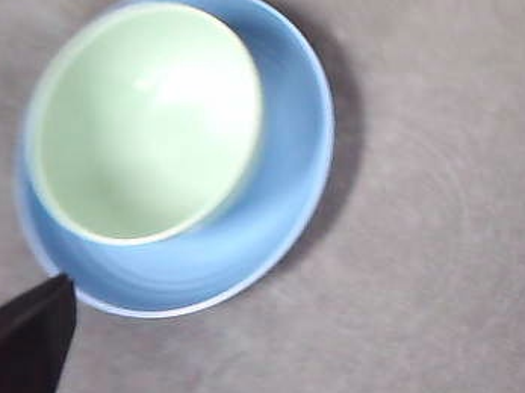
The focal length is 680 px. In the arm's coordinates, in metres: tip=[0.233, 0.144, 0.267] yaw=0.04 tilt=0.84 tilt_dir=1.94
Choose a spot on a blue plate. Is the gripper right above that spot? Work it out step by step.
Blue plate: pixel (177, 275)
Where the gripper would land: (475, 384)
Offset right in the image ≈ -0.156 m
Offset up in the image ≈ 0.056 m
Image right, in the arm's axes = (cos(yaw), sin(yaw)) = (cos(0.04), sin(0.04)) = (0.999, 0.040)
Image up, in the arm's axes = (-sin(yaw), cos(yaw)) = (-0.040, 0.999)
Move = offset right · image right + offset up · image up = -0.156 · (0.999, 0.040) + 0.056 · (-0.040, 0.999) = (-0.158, 0.050) m
New position = tip + move = (0.233, 0.144) + (-0.158, 0.050) = (0.075, 0.194) m
Length of the move = √((-0.158)² + 0.050²) = 0.166 m
Lined up (within 0.02 m)? 0.166 ≥ 0.02, so no
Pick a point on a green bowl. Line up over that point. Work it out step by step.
Green bowl: pixel (147, 106)
Where the gripper would land: (475, 384)
Offset right in the image ≈ -0.178 m
Offset up in the image ≈ 0.156 m
Image right, in the arm's axes = (cos(yaw), sin(yaw)) = (cos(0.04), sin(0.04)) = (0.999, 0.040)
Image up, in the arm's axes = (-sin(yaw), cos(yaw)) = (-0.040, 0.999)
Move = offset right · image right + offset up · image up = -0.178 · (0.999, 0.040) + 0.156 · (-0.040, 0.999) = (-0.184, 0.149) m
New position = tip + move = (0.233, 0.144) + (-0.184, 0.149) = (0.049, 0.293) m
Length of the move = √((-0.184)² + 0.149²) = 0.237 m
Lined up before the move (within 0.02 m)? 0.237 ≥ 0.02, so no
